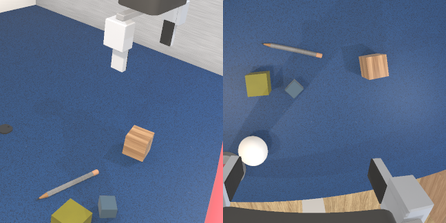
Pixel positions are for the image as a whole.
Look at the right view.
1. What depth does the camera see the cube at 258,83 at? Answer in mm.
320mm
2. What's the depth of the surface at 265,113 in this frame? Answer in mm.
382mm
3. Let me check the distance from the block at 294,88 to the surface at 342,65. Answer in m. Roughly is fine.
0.11m
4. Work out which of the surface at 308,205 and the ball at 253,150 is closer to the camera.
the ball at 253,150
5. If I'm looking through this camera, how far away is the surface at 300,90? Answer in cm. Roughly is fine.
36cm
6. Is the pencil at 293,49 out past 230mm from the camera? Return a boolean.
true
